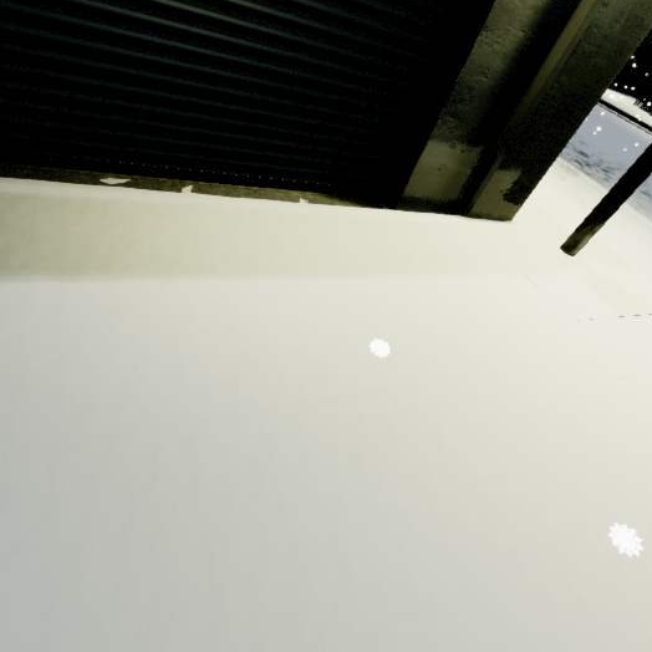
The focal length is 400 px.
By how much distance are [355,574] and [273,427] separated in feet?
2.96

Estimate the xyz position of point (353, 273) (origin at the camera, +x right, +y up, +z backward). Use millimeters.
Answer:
(264, 505, -3825)

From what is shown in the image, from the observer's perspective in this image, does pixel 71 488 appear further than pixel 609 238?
No

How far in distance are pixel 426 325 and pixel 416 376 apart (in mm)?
666

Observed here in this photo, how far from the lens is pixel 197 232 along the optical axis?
11.5 ft

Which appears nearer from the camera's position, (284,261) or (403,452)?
(403,452)

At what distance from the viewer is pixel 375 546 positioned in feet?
6.96

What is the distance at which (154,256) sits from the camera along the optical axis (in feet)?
10.3

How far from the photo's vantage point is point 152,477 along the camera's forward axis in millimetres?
2019

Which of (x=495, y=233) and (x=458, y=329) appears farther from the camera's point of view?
(x=495, y=233)

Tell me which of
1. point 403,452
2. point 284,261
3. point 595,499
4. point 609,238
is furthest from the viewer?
point 609,238

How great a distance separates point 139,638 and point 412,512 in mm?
1481

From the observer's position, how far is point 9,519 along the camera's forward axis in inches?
67.4

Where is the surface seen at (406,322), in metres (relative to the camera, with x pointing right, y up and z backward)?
(0.71, 0.03, -3.54)

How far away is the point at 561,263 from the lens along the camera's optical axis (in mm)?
5492

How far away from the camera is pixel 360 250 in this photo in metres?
4.12

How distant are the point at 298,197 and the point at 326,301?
1.96 metres

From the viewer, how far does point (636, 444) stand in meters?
3.38

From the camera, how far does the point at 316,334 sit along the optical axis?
10.2 ft

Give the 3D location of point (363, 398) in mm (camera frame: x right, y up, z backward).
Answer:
(265, -514, -2805)

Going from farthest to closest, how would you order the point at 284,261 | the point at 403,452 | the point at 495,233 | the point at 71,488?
the point at 495,233 → the point at 284,261 → the point at 403,452 → the point at 71,488

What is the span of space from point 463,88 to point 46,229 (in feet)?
13.8

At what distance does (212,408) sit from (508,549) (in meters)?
1.95
